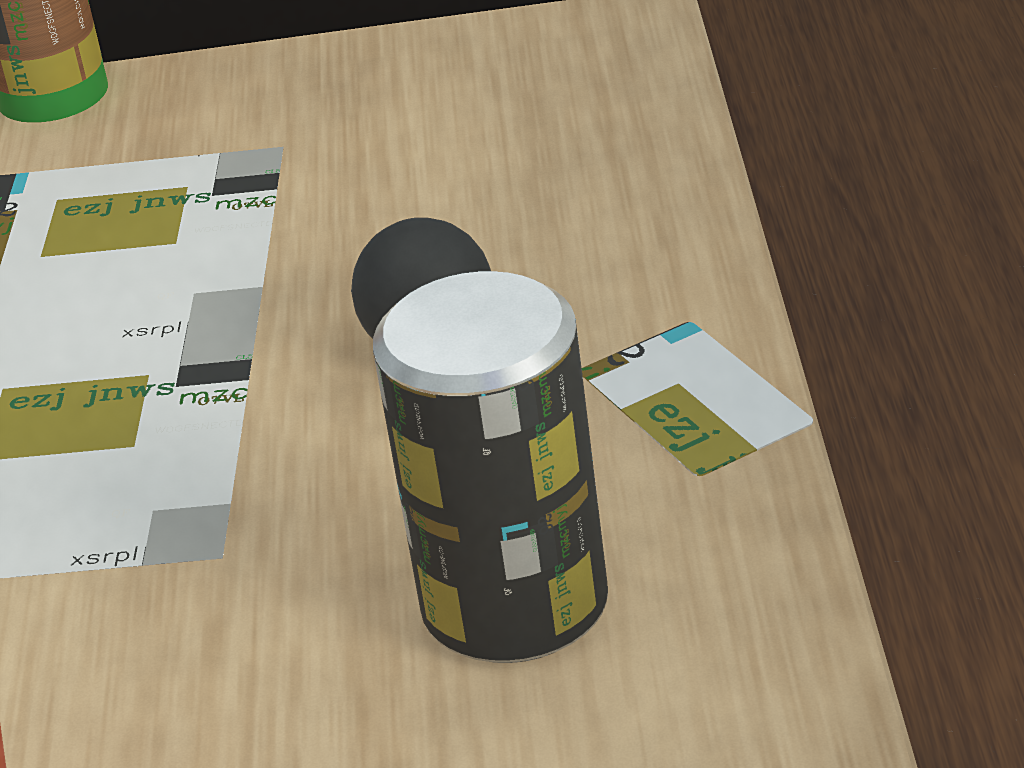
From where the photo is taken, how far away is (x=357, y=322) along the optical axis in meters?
1.00

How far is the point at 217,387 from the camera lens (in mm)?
972

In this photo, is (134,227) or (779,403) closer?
(779,403)

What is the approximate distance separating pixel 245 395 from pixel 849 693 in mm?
296

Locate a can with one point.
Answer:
(493, 464)

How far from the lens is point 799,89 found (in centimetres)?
260.6

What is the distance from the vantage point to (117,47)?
4.878ft

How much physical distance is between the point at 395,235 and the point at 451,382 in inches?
8.07

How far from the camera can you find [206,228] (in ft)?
3.52

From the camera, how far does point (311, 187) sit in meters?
1.09

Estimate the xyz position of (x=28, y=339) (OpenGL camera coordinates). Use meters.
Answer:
(-0.204, 0.019, -1.016)

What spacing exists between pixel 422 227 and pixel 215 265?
0.14 meters

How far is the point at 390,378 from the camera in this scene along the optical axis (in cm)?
76.1

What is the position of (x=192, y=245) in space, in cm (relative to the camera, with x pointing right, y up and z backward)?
(-14.1, 6.1, -106.2)

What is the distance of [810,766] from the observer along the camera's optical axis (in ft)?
2.51

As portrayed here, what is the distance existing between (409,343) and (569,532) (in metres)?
0.09
